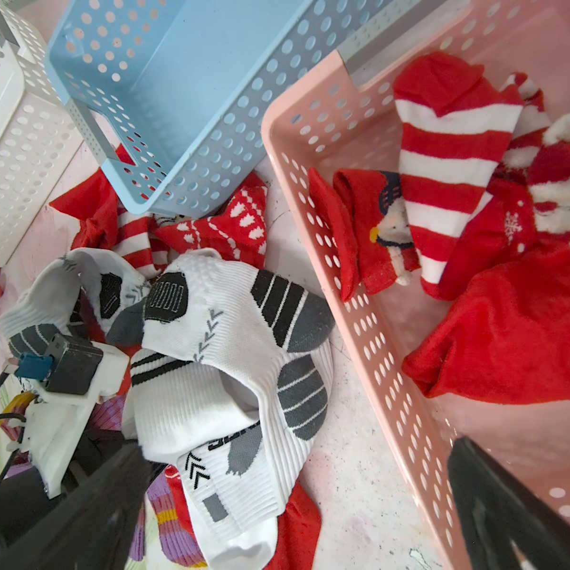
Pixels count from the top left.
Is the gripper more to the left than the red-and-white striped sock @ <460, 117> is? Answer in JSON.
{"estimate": true}
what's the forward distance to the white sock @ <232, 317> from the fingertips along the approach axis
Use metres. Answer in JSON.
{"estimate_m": 0.143}
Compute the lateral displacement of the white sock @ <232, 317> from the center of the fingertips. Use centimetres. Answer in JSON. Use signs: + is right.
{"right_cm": -4.8}
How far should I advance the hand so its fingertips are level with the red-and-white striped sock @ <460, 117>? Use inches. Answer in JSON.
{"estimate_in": 5.6}
